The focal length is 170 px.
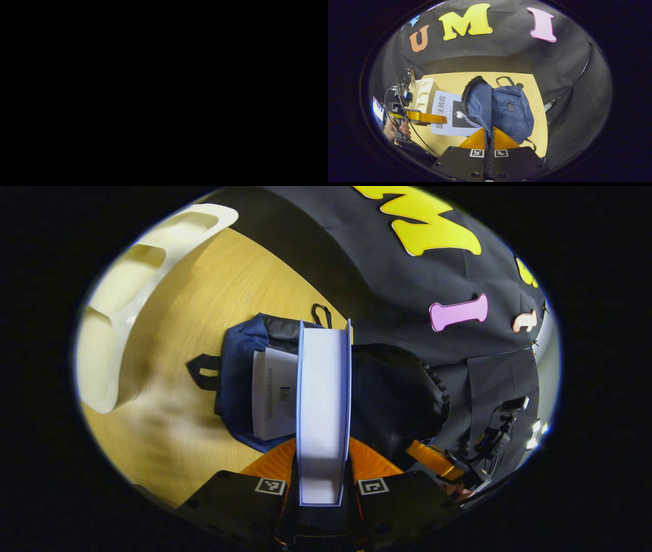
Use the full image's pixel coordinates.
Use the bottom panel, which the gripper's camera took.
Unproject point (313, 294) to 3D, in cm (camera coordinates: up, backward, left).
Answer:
(29.6, -49.1, 3.9)

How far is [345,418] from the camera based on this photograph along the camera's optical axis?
0.116 metres

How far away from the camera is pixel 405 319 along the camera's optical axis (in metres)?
0.558

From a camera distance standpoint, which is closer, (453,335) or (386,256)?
(386,256)

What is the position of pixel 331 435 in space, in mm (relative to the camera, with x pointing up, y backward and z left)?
(-54, -114, -4)

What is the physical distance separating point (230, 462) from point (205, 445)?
0.063 m

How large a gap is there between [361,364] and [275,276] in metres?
0.346

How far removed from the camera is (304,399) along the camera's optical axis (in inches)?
4.66

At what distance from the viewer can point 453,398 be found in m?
0.691

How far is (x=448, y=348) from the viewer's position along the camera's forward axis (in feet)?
2.096

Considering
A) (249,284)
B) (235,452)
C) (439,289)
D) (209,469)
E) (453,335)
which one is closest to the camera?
(209,469)

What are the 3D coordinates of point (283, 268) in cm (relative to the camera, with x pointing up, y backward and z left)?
(34.3, -37.1, 12.1)

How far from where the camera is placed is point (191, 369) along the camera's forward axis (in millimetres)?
188

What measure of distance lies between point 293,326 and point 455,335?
0.690 m

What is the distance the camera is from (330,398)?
0.389 feet

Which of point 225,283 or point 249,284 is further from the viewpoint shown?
point 249,284

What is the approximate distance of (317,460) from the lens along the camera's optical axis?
11.0cm

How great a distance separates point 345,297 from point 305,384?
0.514m

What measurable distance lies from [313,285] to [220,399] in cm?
48.2

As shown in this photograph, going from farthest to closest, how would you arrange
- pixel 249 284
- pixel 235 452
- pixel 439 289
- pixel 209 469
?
1. pixel 439 289
2. pixel 249 284
3. pixel 235 452
4. pixel 209 469

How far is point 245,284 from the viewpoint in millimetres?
274

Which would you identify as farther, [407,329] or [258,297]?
[407,329]

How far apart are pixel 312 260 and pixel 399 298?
0.311 m
